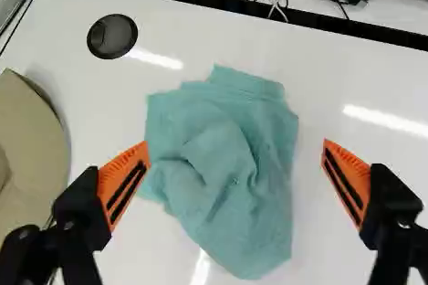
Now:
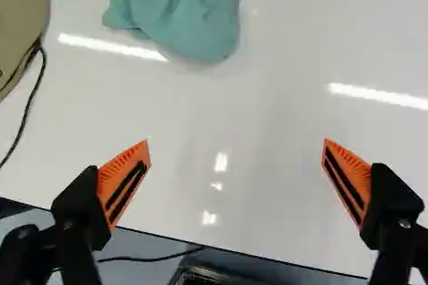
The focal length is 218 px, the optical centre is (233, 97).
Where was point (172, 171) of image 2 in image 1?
out of view
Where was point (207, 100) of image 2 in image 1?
out of view
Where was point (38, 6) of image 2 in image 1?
[57, 157]
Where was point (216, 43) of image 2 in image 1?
[265, 255]
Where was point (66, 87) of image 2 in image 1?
hidden
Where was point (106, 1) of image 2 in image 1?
hidden
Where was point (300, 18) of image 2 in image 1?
hidden
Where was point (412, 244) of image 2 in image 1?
on the gripper
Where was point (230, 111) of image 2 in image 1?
out of view
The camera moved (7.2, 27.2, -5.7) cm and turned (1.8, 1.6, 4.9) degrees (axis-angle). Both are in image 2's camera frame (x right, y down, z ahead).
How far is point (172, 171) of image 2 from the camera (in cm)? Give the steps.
In image 1: out of view, so can't triangulate
Depth by eye ~ 28.7 cm
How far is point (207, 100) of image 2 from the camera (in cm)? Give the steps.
In image 1: out of view, so can't triangulate
Depth by eye ~ 31.6 cm
